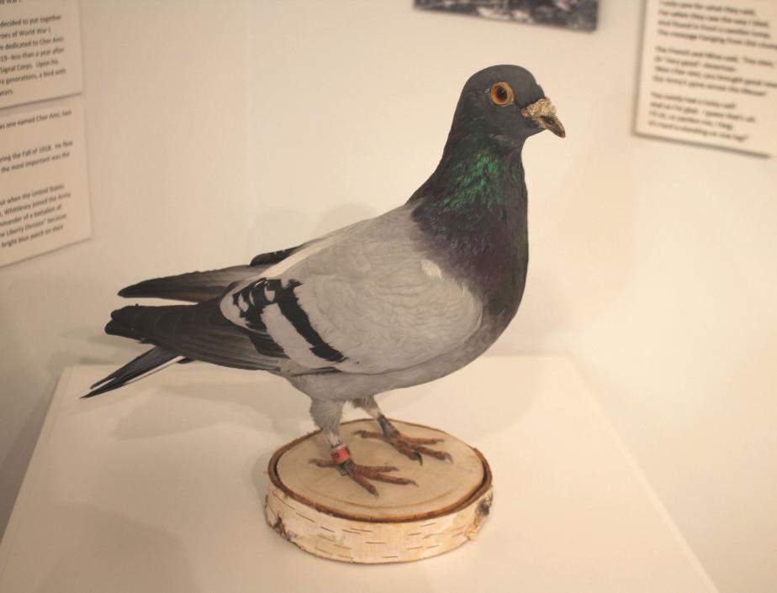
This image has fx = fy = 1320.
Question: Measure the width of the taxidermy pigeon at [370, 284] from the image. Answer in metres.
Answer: approx. 0.144 m

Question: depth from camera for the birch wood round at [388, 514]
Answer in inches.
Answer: approx. 30.2 in

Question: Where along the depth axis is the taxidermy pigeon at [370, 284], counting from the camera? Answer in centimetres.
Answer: approx. 75.0 cm

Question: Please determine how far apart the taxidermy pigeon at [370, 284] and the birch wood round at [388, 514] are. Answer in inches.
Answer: approx. 5.3 in

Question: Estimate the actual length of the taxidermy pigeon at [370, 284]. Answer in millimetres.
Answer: approx. 311 mm

